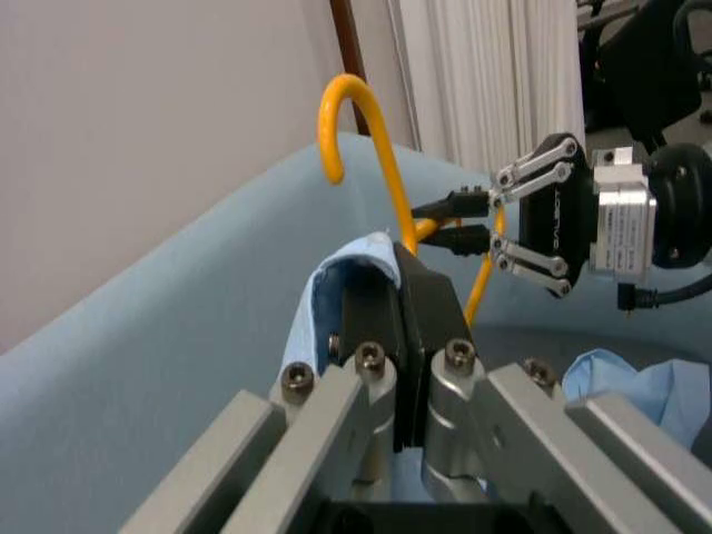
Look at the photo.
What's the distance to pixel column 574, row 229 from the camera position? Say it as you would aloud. Twenty-seven centimetres.
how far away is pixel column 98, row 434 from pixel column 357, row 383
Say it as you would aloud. Forty-nine centimetres.
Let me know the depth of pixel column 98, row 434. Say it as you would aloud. Forty-four centimetres.
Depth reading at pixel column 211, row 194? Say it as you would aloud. Sixty-nine centimetres.
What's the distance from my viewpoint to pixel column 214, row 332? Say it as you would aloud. Fifty-five centimetres.
